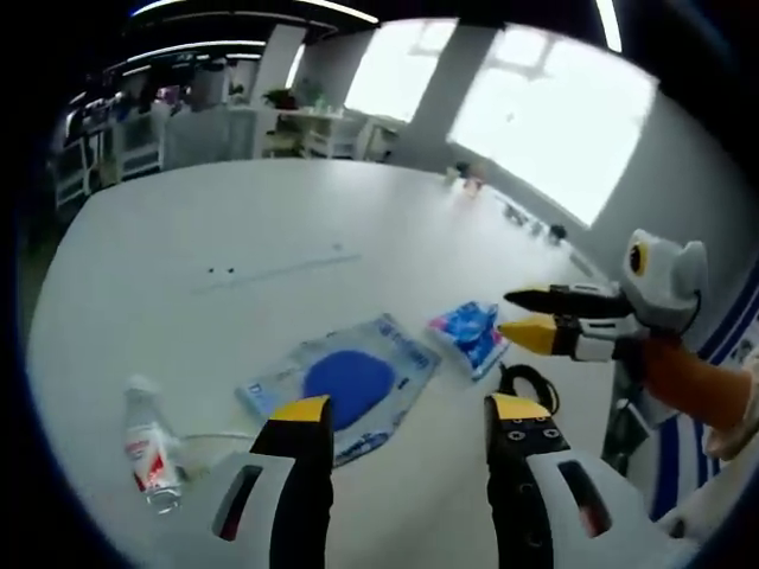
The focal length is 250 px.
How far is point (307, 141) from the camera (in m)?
2.25
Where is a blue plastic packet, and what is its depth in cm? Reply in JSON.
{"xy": [465, 328], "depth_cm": 37.5}
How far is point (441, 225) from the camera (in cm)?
70.3
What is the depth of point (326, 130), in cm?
235.4
